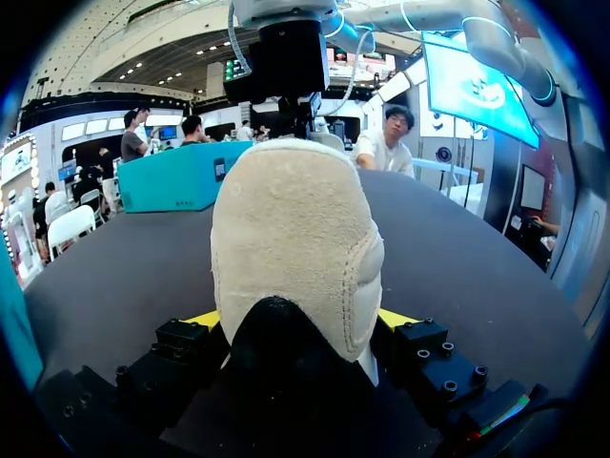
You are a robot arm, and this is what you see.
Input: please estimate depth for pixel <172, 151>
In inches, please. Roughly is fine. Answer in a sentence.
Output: The distance from the camera to pixel <172, 151> is 13 inches.
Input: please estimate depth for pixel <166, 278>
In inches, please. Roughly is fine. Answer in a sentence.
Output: The distance from the camera to pixel <166, 278> is 7 inches.
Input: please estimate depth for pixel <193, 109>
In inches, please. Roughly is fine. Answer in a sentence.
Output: The distance from the camera to pixel <193, 109> is 234 inches.
